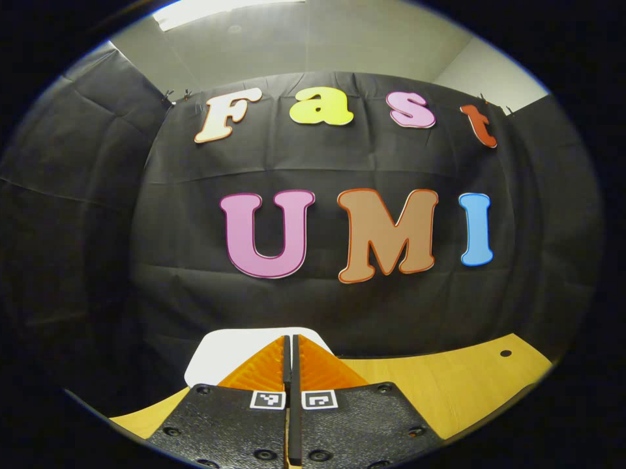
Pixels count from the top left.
- Does the spot at column 405, row 302 sit beyond the 30 cm mark from the camera?
(a) No
(b) Yes
- b
- The spot at column 373, row 104 to the spot at column 144, row 348, how far?
(a) 96.7 cm
(b) 150.0 cm
(c) 62.3 cm
(d) 232.8 cm
- b
- The spot at column 280, row 376 or the spot at column 129, row 153: which one is farther away from the camera?
(a) the spot at column 129, row 153
(b) the spot at column 280, row 376
- a
